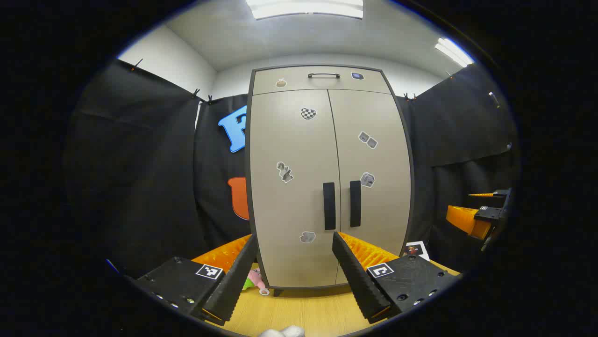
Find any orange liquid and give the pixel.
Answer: can't see any orange liquid
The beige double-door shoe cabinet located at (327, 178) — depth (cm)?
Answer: 41.5
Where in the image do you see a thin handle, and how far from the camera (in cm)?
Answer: (323, 75), 43.8cm
